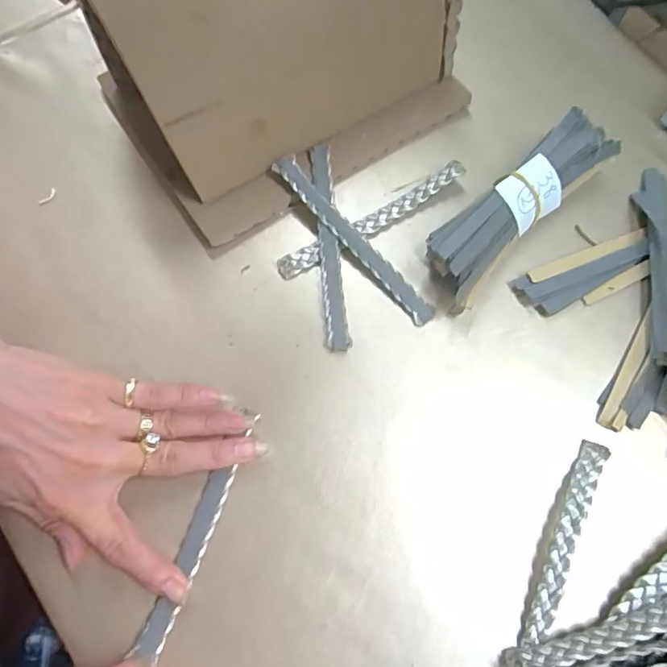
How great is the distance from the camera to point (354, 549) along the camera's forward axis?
0.27m

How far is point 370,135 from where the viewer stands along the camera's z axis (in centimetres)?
34.8

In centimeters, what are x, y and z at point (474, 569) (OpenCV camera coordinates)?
(7.4, 12.4, 27.2)

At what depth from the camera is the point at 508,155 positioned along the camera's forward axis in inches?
13.87

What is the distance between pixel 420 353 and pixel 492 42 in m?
0.25

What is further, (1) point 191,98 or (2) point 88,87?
(2) point 88,87

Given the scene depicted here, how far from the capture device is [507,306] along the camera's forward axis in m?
0.32

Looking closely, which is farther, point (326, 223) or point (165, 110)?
point (326, 223)

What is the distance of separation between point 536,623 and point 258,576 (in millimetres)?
141

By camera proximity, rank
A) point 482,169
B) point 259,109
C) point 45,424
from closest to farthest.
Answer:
point 45,424 → point 259,109 → point 482,169

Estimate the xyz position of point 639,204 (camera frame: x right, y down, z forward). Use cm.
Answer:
(19.7, -8.3, 33.4)

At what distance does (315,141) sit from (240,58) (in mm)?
75

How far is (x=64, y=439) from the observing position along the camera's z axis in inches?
9.62

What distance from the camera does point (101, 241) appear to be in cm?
33.5

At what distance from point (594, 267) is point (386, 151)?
154 millimetres

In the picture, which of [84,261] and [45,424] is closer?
[45,424]

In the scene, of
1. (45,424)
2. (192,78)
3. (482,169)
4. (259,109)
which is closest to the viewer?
(45,424)

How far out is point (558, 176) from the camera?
1.045 ft

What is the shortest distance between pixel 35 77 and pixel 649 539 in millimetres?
492

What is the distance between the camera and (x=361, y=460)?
29.0 cm

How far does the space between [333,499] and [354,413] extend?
48 millimetres

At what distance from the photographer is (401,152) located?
0.35 m

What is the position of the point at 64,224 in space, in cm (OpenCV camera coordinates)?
(-17.6, -7.1, 33.9)
